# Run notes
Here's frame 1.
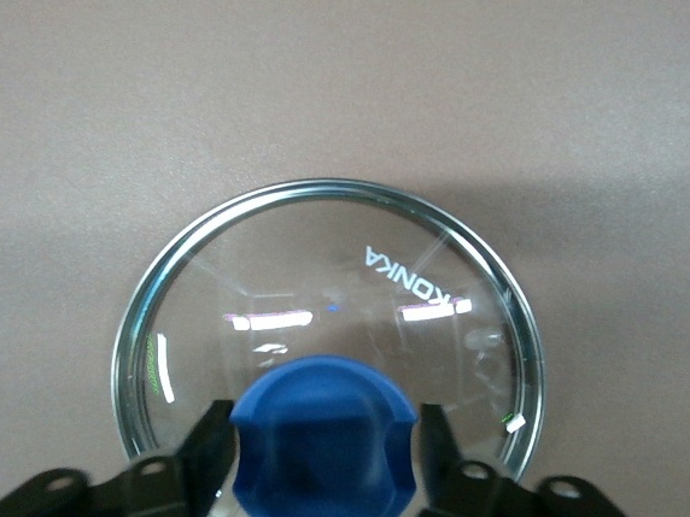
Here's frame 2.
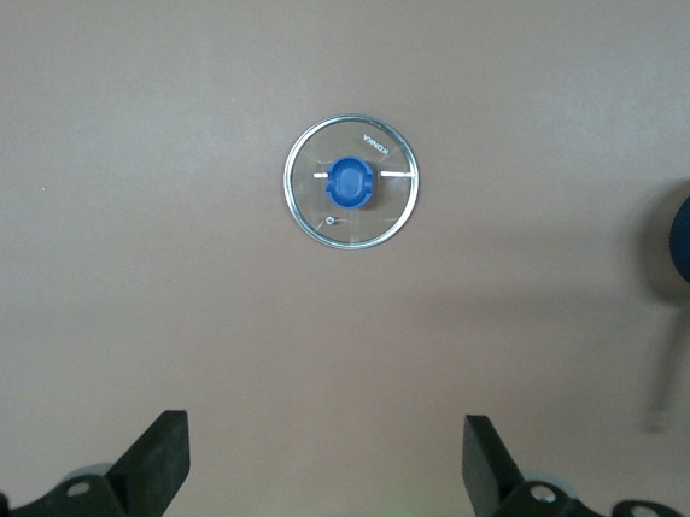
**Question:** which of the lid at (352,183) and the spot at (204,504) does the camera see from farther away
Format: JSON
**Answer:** {"value": "spot at (204,504)"}

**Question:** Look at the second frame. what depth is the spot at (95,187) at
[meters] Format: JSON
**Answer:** {"value_m": 0.634}

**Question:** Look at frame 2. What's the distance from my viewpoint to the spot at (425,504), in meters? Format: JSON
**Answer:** {"value_m": 0.685}

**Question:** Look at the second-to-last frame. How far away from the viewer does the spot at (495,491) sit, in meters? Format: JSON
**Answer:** {"value_m": 0.104}

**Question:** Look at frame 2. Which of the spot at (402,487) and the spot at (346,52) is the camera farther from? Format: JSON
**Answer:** {"value": "spot at (402,487)"}

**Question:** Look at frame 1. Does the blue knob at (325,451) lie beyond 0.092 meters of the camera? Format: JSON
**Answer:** {"value": true}

